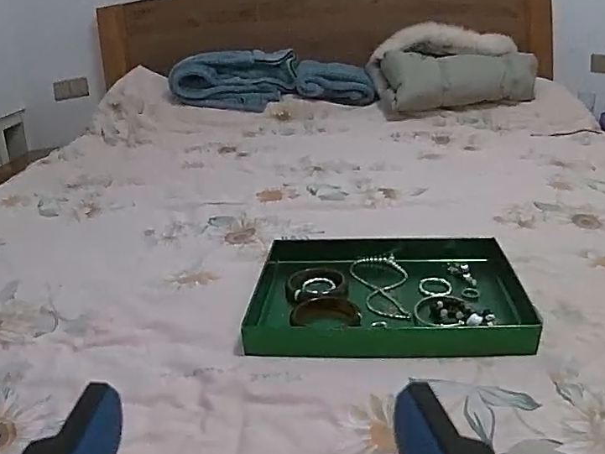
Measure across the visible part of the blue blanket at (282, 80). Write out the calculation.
Actual size ~ 66.8 cm
Opposite edges: (169, 80), (370, 80)
Size in the image = 370 - 169 = 201 px
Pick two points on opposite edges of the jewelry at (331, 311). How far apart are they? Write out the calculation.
Actual size ~ 7.3 cm
Opposite edges: (292, 311), (359, 311)
Size in the image = 359 - 292 = 67 px
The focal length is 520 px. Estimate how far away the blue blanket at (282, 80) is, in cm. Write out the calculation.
Distance = focal length * actual size / size in the image = 520 * 66.8 / 201 = 172.8 cm
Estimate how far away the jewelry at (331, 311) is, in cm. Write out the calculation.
Distance = focal length * actual size / size in the image = 520 * 7.3 / 67 = 56.7 cm
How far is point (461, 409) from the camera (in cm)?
39.8
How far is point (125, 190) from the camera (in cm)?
109.9
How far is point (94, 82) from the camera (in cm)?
207.2
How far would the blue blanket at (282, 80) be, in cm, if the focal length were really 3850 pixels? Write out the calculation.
Distance = focal length * actual size / size in the image = 3850 * 66.8 / 201 = 1279.5 cm
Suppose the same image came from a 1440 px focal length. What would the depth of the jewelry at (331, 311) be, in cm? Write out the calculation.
Distance = focal length * actual size / size in the image = 1440 * 7.3 / 67 = 156.9 cm
